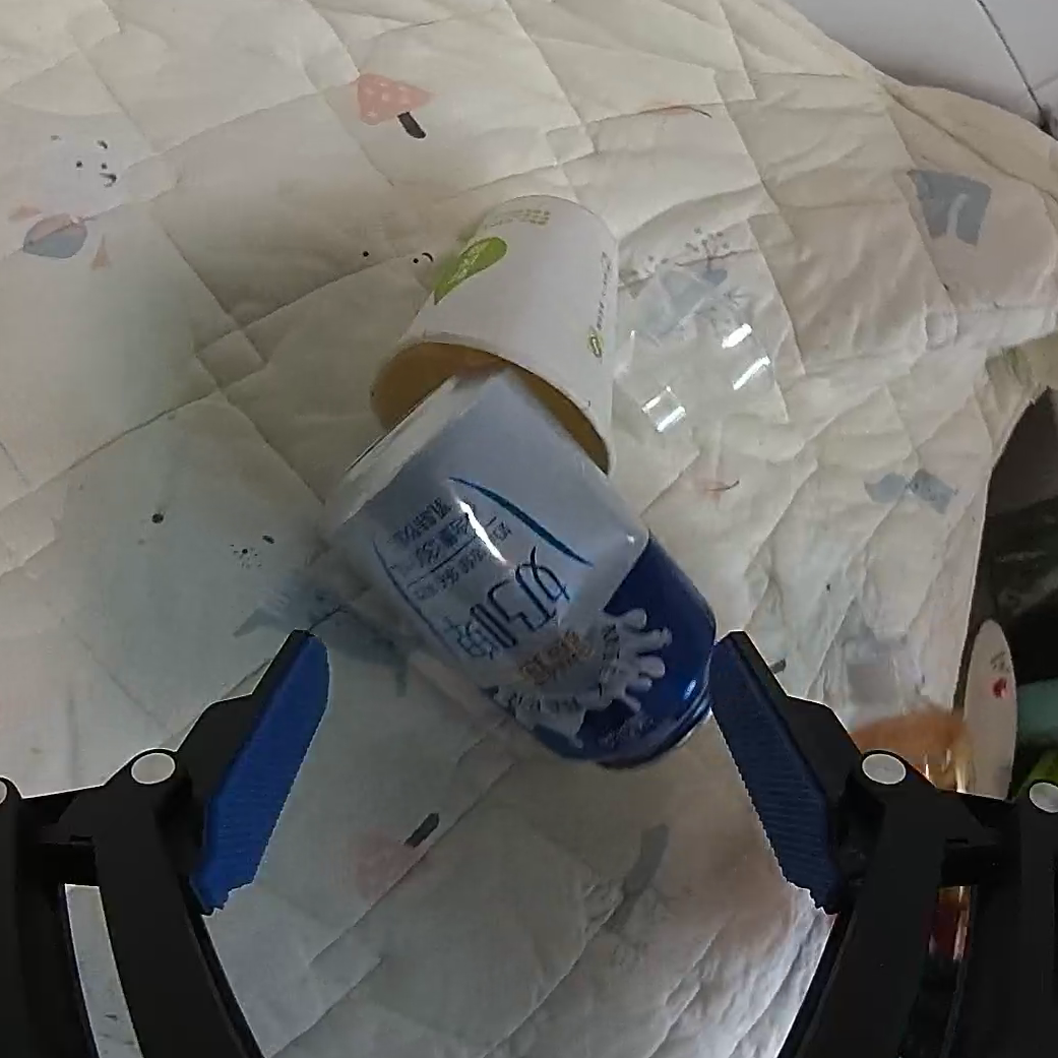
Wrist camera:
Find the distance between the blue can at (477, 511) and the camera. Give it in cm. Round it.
roughly 13 cm
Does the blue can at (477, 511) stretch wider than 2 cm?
yep
